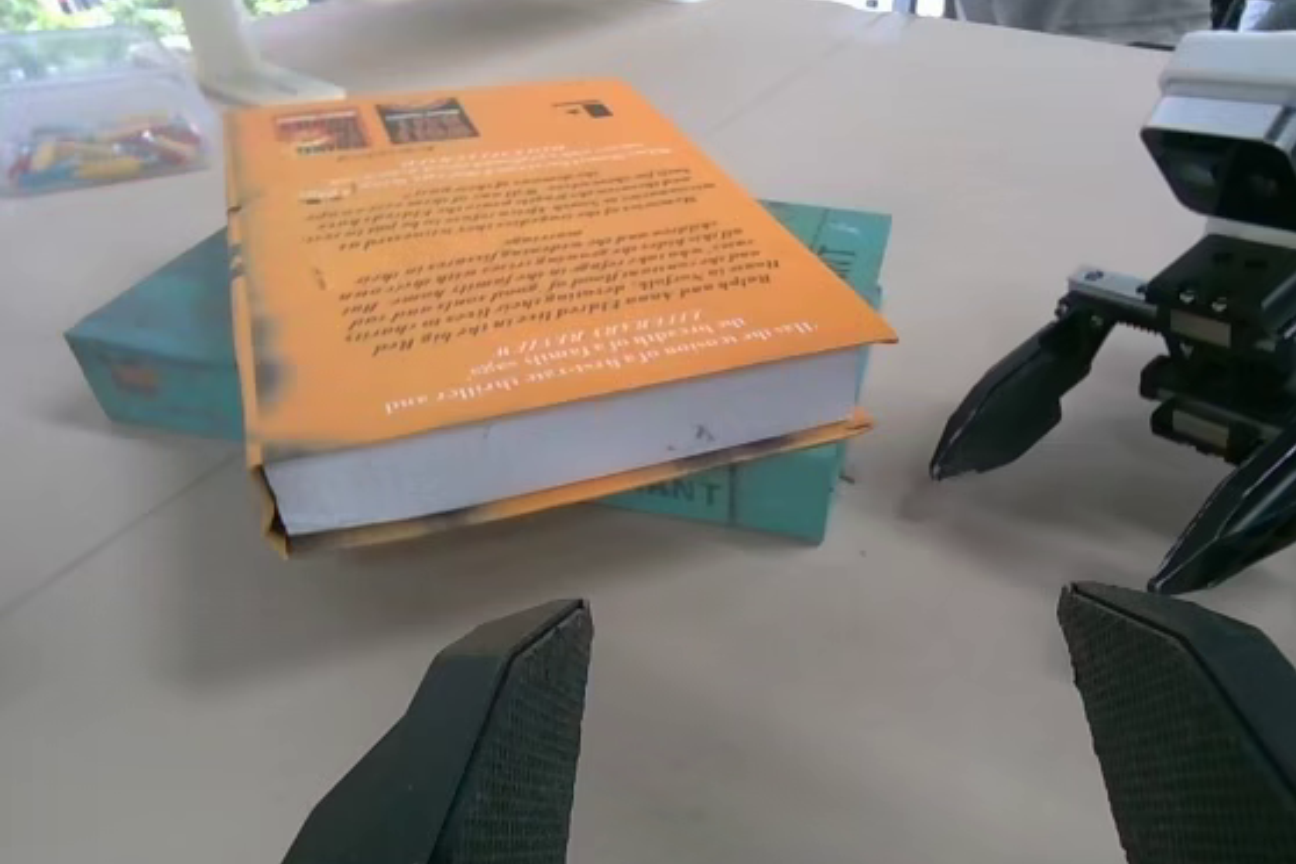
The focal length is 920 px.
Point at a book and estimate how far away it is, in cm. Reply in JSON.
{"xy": [507, 296], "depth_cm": 23.2}
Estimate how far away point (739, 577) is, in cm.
24.5
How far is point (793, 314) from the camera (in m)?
0.232
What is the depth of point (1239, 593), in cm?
25.4
